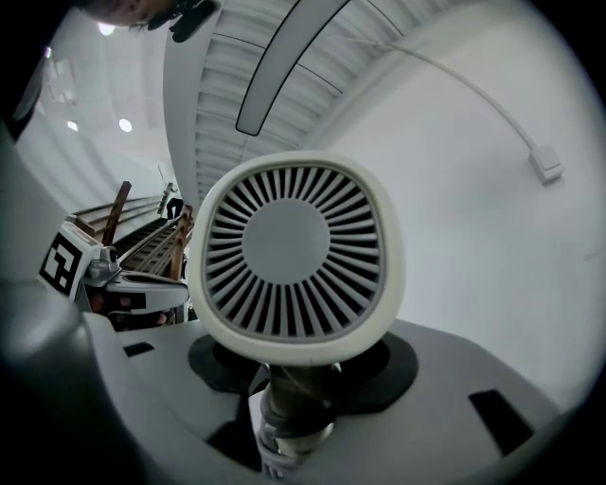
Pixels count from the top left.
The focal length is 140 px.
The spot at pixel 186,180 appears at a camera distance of 62.7 inches.
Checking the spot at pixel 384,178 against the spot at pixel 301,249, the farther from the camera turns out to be the spot at pixel 384,178.
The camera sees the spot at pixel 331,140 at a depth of 34.3 inches.
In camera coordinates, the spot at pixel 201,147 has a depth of 50.0 inches.
